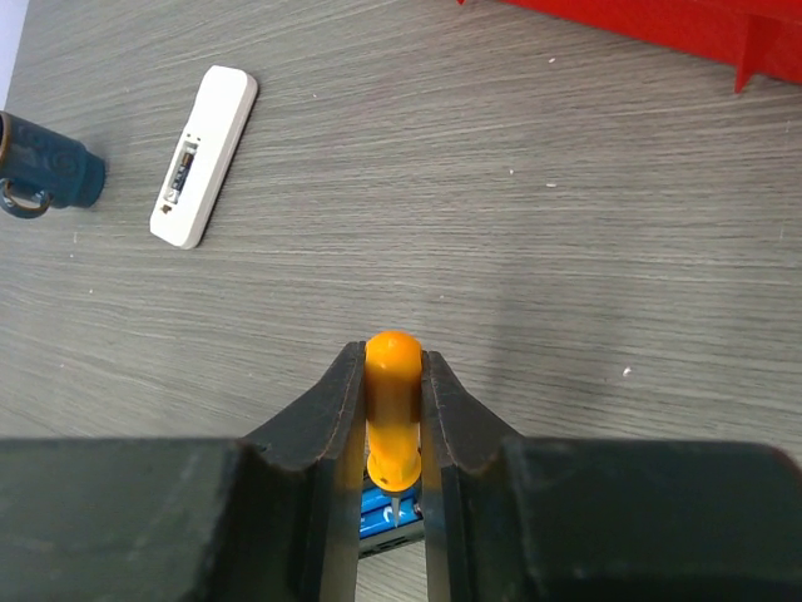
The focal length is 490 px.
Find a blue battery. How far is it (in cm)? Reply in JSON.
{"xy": [377, 521], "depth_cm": 23.6}
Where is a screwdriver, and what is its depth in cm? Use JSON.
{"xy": [394, 364], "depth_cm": 12.7}
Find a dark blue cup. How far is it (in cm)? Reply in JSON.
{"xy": [48, 169], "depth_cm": 39.7}
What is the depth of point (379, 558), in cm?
24.6
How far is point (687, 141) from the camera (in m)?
0.203
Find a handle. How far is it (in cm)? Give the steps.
Pixel: (38, 200)
Edges: (17, 216), (28, 184)
Apparent size = √((28 - 17)² + (216 - 184)²) = 34 px
Real size ≈ 2.7 cm
Distance = focal length × real size / apparent size = 490 × 2.7 / 34 = 38.9 cm
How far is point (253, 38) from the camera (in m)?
0.361
